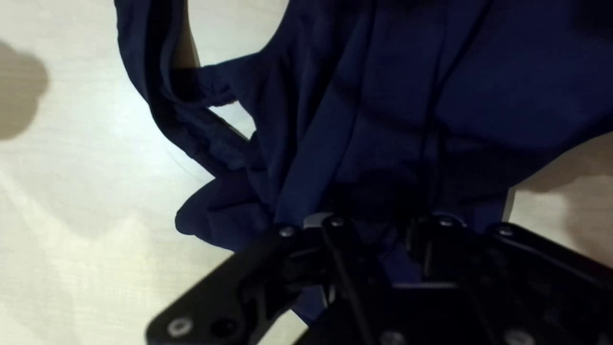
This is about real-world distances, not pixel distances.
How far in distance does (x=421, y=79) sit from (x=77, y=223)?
0.265 meters

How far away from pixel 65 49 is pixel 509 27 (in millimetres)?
263

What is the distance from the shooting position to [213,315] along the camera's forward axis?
0.273 feet

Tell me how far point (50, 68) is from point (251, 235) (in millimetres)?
184

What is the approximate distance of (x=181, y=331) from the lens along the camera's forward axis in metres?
0.078

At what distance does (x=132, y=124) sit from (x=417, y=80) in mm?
189

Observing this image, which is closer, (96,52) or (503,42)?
(503,42)

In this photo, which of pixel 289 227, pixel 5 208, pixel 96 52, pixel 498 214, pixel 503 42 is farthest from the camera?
pixel 5 208

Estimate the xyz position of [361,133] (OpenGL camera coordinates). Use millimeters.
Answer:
(24, 18, -160)

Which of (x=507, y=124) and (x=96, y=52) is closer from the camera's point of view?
(x=507, y=124)

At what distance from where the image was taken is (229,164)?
9.00 inches

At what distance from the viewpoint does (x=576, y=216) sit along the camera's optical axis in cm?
20.8

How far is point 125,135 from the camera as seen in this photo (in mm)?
243

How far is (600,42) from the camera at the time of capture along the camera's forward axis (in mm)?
142

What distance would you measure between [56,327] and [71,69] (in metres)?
0.218

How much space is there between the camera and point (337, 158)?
0.535 ft

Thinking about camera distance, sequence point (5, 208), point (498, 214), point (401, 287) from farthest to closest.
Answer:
point (5, 208)
point (498, 214)
point (401, 287)

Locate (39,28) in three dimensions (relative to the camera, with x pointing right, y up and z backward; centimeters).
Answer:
(-18.0, 9.7, -23.5)

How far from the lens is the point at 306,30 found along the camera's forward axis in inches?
7.11

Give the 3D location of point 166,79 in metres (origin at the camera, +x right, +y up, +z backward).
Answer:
(-0.087, 0.057, -0.215)

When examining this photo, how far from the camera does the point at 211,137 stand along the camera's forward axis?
0.227 metres

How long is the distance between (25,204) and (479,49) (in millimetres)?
326

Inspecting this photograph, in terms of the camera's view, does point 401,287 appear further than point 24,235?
No
